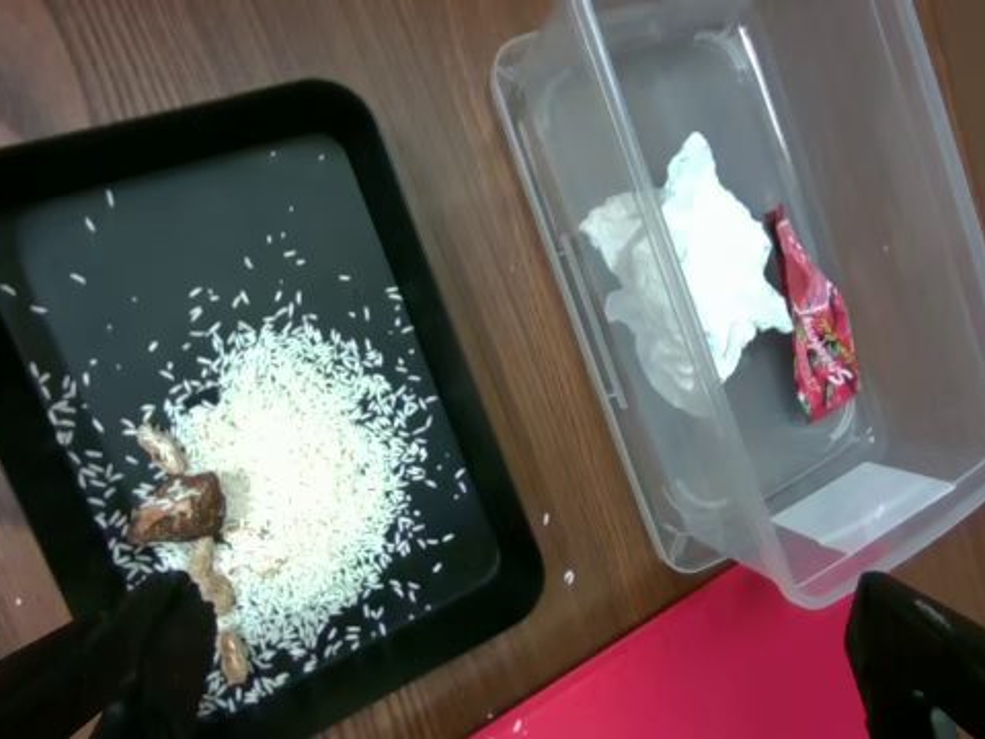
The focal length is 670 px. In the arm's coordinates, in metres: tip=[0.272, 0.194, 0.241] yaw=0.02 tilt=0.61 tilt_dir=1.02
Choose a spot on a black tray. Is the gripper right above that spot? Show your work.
Black tray: at (208, 167)
Going straight down, the gripper lands at: (350, 458)
Gap right in the picture ≈ -0.069 m
Gap up in the picture ≈ 0.138 m
Picture right, in the arm's axes = (cos(yaw), sin(yaw)) = (cos(0.02), sin(0.02)) = (1.000, 0.020)
Picture up, in the arm's axes = (-sin(yaw), cos(yaw)) = (-0.020, 1.000)
Move = gap right × picture right + gap up × picture up = -0.069 × (1.000, 0.020) + 0.138 × (-0.020, 1.000) = (-0.072, 0.137) m
Target = tip + move = (0.272, 0.194) + (-0.072, 0.137) = (0.200, 0.331) m
Length of the move = √((-0.072)² + 0.137²) = 0.155 m
Lined up (within 0.02 m)? 0.155 ≥ 0.02, so no
